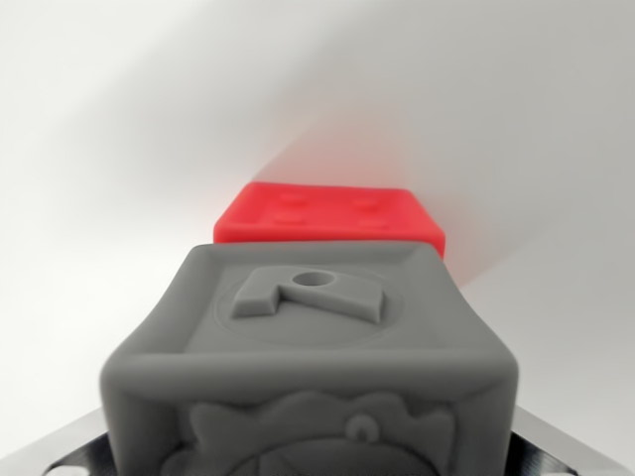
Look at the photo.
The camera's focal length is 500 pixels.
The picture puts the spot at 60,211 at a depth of 17 centimetres.
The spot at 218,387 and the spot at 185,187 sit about 11 centimetres from each other.
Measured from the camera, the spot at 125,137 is 16 centimetres away.
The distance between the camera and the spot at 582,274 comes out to 17 centimetres.
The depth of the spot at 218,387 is 7 centimetres.
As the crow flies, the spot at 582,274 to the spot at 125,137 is 16 centimetres.
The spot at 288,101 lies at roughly 16 centimetres from the camera.
